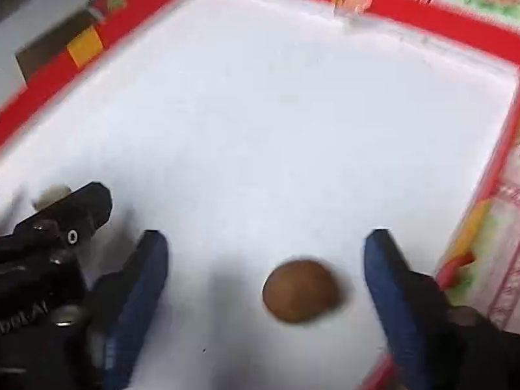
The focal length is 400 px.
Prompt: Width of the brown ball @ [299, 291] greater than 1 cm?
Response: Yes

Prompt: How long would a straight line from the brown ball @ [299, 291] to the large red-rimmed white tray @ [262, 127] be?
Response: 8 cm

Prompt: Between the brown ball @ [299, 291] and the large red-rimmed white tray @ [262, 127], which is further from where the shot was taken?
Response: The large red-rimmed white tray

